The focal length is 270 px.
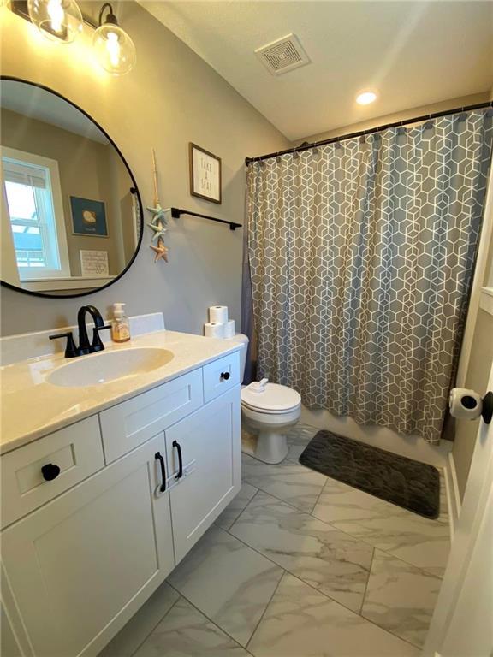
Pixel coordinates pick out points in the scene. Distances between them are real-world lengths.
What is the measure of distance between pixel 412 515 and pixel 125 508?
1.41 m

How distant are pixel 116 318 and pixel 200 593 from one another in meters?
1.17

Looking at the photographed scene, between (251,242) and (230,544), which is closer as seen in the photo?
(230,544)

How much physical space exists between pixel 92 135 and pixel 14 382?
101 centimetres

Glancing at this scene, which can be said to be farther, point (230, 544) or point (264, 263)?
point (264, 263)

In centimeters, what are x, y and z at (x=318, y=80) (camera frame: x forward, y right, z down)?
(164, 44, -152)

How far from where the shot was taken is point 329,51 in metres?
1.43

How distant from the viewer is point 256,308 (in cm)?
221

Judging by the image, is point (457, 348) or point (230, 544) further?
point (457, 348)

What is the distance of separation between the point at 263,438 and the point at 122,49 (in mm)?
2036

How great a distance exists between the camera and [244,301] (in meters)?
2.22

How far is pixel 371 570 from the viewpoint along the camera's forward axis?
113cm

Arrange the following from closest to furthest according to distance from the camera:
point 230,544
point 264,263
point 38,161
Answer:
point 38,161 < point 230,544 < point 264,263

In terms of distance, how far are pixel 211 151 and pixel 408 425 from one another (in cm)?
217

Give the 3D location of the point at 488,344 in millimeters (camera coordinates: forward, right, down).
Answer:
(1166, 1055, 69)

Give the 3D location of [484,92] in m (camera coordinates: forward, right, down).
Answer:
(1.74, 1.54, -1.53)

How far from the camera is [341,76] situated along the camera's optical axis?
1.60 m

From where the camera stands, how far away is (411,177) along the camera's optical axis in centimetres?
154

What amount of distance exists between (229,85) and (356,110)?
3.12ft

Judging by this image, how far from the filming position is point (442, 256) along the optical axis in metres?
1.52

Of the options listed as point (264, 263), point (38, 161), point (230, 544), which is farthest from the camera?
point (264, 263)

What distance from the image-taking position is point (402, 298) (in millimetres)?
1657

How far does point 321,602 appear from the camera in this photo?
40.0 inches
